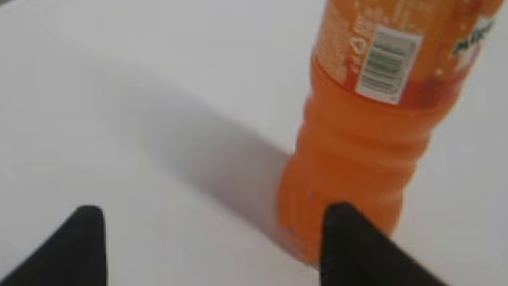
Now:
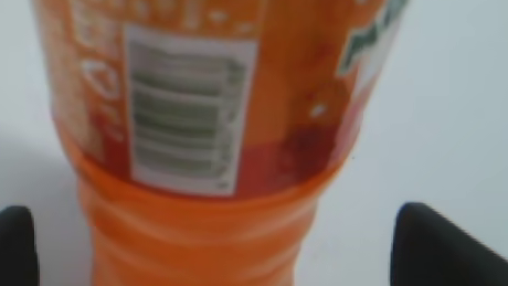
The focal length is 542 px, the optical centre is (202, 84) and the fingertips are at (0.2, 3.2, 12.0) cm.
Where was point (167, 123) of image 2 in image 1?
[380, 64]
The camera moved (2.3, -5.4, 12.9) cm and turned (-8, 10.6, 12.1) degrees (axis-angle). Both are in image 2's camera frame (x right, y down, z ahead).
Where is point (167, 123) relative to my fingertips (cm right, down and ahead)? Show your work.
Same point in image 1: (380, 64)
Lens distortion: small
With the camera's turn undone = (380, 64) rotated by (8, -10.6, -12.1) degrees = (261, -36)
Disparity in y = -36 - 123 = -159 px
Pixels from centre = -36 - 84 = -120 px
Depth = (focal length * move down - pixels from centre * move ahead) / disparity = (542 * (-5.4) - (-120) * 12.9) / (-159) = (-2926.8 - (-1548)) / (-159) = -1378.8 / (-159) = 8.7 cm
Right of the camera = (x - centre x) * depth / focal length = (167 - 202) * 8.7 / 542 = -0.6 cm
Down from the camera = (y - centre y) * depth / focal length = (123 - 84) * 8.7 / 542 = 0.6 cm
From the fingertips = (right, down, depth) - fingertips = (-0.6, 0.6, 8.7) - (0.2, 3.2, 12.0) = (-0.8, -2.6, -3.3) cm
Between the fingers? no
